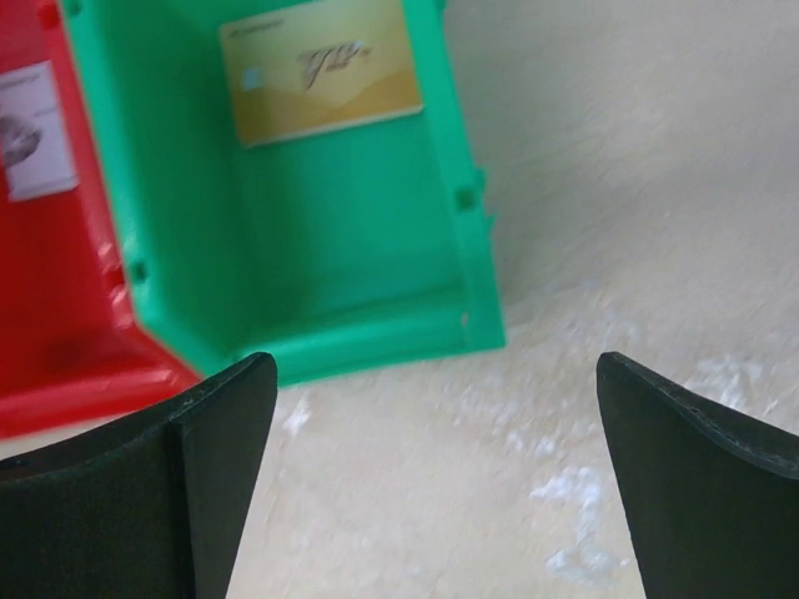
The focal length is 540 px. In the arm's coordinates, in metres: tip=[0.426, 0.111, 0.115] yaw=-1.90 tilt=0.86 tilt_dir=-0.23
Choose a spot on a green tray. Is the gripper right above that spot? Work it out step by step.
Green tray: pixel (307, 256)
Going straight down, the gripper lands at: (454, 342)
Offset right in the picture ~ -0.072 m
Offset up in the picture ~ 0.036 m
Picture right, in the arm's axes = (cos(yaw), sin(yaw)) = (cos(-1.90), sin(-1.90)) = (-0.323, -0.946)
Picture up, in the arm's axes = (-sin(yaw), cos(yaw)) = (0.946, -0.323)
Move = offset right * picture right + offset up * picture up = -0.072 * (-0.323, -0.946) + 0.036 * (0.946, -0.323) = (0.057, 0.056) m
Target = tip + move = (0.426, 0.111) + (0.057, 0.056) = (0.483, 0.167) m
Length of the move = sqrt(0.057**2 + 0.056**2) = 0.080 m
Lined up (within 0.02 m)? 0.080 >= 0.02, so no
